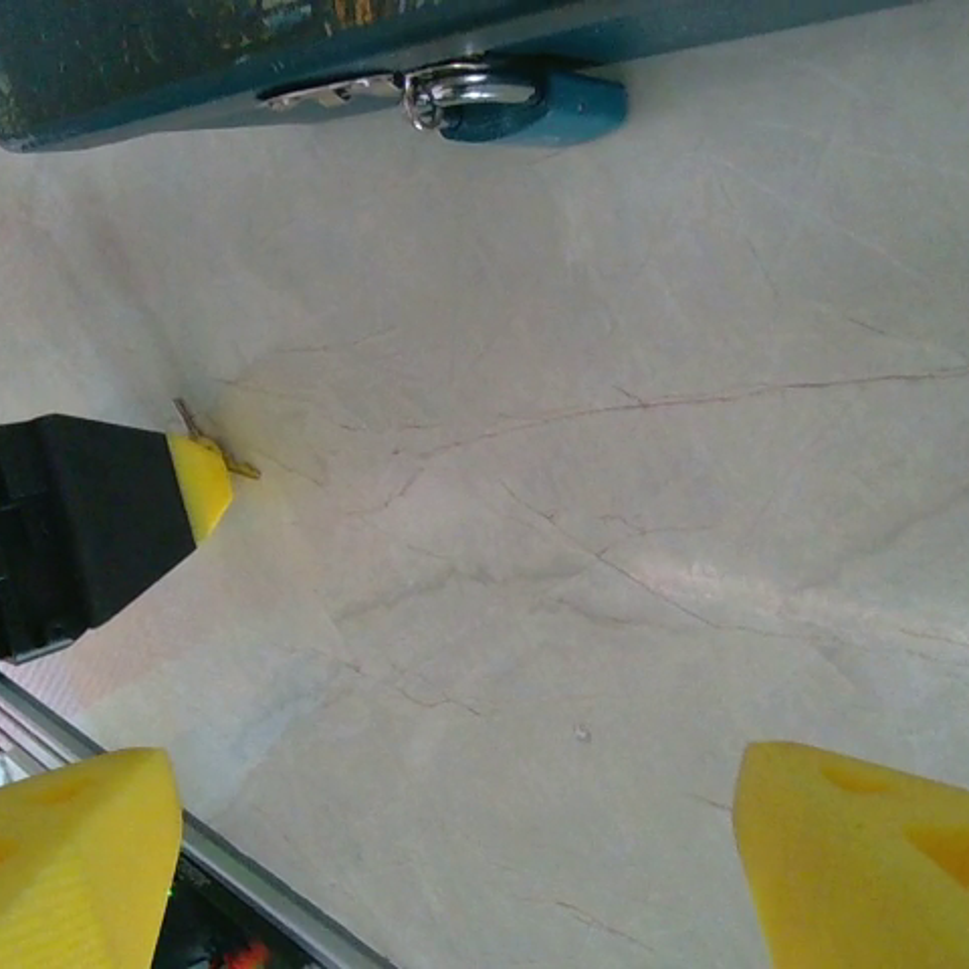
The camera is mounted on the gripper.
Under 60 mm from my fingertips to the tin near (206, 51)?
No.
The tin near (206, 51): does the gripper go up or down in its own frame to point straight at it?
Up.
